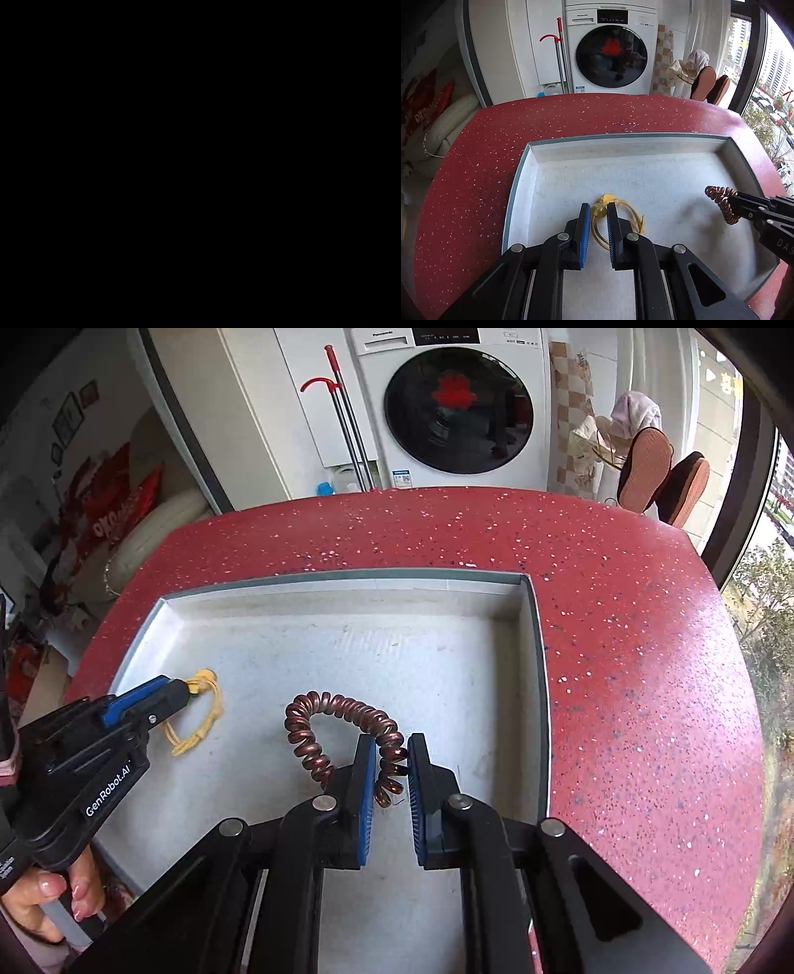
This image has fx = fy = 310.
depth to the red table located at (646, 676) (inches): 5.2
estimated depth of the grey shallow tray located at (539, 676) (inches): 4.5
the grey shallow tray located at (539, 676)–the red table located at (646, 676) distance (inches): 3.6
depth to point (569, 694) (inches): 5.5
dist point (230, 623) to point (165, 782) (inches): 5.1
